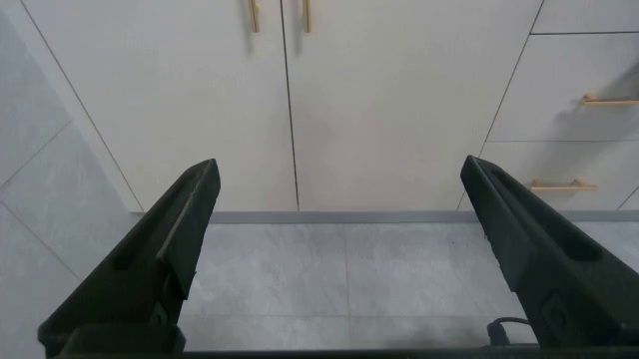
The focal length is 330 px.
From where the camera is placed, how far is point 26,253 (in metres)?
0.557

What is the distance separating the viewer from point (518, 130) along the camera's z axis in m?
0.672

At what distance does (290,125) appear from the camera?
666 mm

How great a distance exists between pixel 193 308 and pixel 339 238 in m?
0.440

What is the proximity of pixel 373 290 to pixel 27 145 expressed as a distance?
2.631 ft

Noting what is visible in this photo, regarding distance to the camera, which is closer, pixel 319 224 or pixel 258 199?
pixel 258 199

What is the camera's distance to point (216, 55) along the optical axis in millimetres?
562

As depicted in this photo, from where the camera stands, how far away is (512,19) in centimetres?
51.7

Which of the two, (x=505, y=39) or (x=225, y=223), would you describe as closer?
(x=505, y=39)

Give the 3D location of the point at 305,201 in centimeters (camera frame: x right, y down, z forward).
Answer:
(-3.6, 4.7, 83.3)

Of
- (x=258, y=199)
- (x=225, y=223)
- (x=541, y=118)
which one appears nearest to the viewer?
(x=541, y=118)

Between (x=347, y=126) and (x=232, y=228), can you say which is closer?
(x=347, y=126)

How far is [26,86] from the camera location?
1.788 feet

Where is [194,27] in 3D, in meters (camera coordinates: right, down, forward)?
(-0.203, -0.255, 0.528)

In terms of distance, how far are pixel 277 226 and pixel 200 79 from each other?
524mm

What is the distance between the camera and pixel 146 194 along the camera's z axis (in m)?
0.810

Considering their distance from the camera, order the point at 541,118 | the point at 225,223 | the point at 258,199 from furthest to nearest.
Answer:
the point at 225,223
the point at 258,199
the point at 541,118

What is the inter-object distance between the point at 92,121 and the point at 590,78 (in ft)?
3.140

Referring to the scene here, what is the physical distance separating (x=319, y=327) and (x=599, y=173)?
763 mm

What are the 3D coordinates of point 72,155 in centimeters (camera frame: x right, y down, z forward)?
(-49.7, -5.7, 65.0)

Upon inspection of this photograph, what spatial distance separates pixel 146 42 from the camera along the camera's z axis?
1.782ft

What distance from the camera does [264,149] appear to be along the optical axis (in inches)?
27.95

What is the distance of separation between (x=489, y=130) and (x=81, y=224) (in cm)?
88.0
